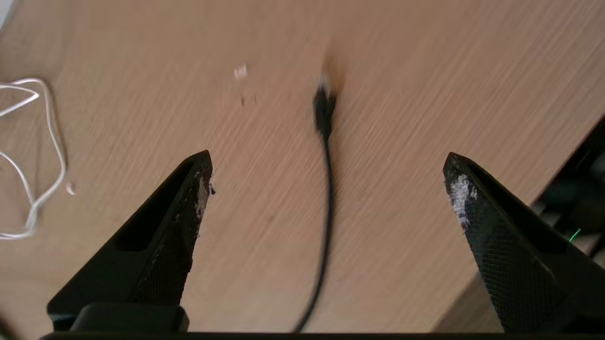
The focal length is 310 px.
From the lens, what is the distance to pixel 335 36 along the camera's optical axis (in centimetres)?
22.1

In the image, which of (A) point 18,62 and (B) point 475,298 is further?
(A) point 18,62

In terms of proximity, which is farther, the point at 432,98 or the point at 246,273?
the point at 246,273

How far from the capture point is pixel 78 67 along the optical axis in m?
0.268

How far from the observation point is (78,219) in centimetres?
28.5

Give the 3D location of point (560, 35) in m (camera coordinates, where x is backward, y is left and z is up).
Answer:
(-0.193, -0.164, 0.087)

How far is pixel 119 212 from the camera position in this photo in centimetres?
27.4

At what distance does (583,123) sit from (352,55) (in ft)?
0.506

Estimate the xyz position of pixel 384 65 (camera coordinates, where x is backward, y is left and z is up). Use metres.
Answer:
(-0.215, -0.059, 0.075)

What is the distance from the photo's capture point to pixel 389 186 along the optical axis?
223 millimetres

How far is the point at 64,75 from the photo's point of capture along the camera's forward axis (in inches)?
10.73

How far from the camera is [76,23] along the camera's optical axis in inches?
10.40

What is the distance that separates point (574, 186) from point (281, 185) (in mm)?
198

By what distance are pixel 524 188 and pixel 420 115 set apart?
8.4cm

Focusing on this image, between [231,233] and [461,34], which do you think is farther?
[231,233]

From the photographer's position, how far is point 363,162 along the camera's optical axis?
22.4 cm

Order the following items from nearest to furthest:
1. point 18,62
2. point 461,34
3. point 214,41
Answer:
point 461,34, point 214,41, point 18,62

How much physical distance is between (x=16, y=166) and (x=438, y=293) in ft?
1.279

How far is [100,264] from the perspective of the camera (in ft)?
0.227

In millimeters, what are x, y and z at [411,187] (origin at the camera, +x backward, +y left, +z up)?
(-220, -79, -10)

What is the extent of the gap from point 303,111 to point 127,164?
161mm

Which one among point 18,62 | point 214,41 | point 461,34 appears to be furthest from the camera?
point 18,62

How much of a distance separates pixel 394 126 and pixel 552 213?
0.396 ft
